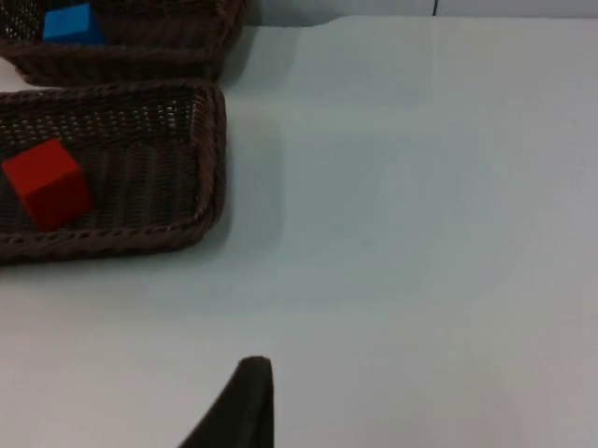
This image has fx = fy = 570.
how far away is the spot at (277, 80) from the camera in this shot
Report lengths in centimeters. 64.5 centimeters.
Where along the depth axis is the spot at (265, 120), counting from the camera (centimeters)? 60.1 centimeters.
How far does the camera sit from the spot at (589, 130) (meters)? 0.566 meters.
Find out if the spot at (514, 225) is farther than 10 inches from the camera Yes.
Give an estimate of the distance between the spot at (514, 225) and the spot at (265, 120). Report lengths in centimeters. 27.0 centimeters.
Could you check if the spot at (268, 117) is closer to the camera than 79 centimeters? Yes.
